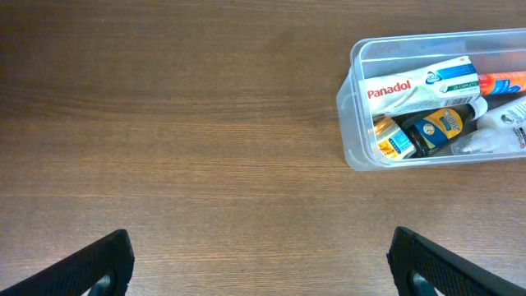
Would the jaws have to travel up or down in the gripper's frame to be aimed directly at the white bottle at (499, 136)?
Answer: Move down.
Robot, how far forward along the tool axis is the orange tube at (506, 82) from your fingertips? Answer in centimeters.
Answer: 27.3 centimeters in the pointing direction.
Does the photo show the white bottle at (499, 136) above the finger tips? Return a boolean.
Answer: True.
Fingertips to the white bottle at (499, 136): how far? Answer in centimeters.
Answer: Distance is 36.6 centimeters.
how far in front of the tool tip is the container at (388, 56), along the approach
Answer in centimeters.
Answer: Close to 24.5 centimeters.
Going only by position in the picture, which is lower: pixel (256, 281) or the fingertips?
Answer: Pixel (256, 281) is lower in the picture.
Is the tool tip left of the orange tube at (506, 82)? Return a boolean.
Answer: True
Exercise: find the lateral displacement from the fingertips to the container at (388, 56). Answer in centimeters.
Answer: About 14.1 centimeters to the right, I think.
